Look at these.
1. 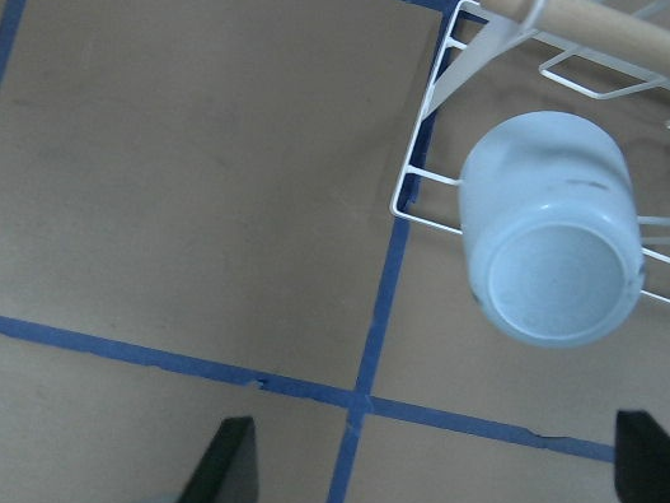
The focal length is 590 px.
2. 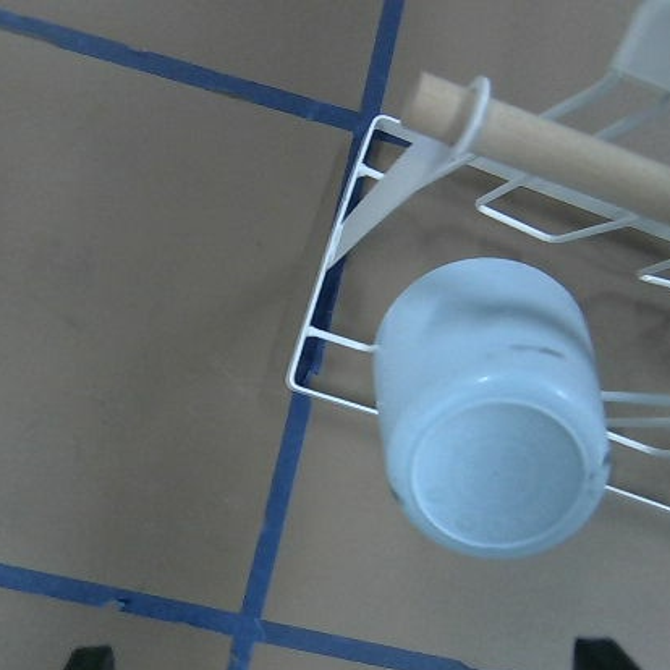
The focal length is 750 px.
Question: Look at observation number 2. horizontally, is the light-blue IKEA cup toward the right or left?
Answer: Right.

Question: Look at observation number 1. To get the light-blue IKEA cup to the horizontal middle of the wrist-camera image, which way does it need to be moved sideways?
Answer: Left.

